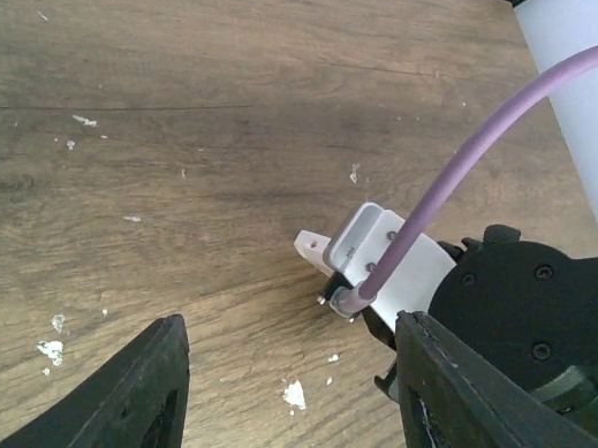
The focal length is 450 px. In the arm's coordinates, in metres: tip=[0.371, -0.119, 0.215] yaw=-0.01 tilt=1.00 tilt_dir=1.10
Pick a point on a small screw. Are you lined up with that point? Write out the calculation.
Small screw: pixel (542, 350)
Where the gripper would land, going straight down: (85, 363)
Offset right in the picture ≈ 0.086 m
Offset up in the picture ≈ -0.001 m
Picture right, in the arm's axes = (cos(yaw), sin(yaw)) = (cos(-0.01), sin(-0.01)) = (1.000, -0.010)
Picture up, in the arm's axes = (-sin(yaw), cos(yaw)) = (0.010, 1.000)
Move = offset right × picture right + offset up × picture up = 0.086 × (1.000, -0.010) + (-0.001) × (0.010, 1.000) = (0.086, -0.002) m
Goal = tip + move = (0.371, -0.119) + (0.086, -0.002) = (0.457, -0.121) m
Length of the move = √(0.086² + (-0.002)²) = 0.086 m
Lined up (within 0.02 m)? 0.086 ≥ 0.02, so no
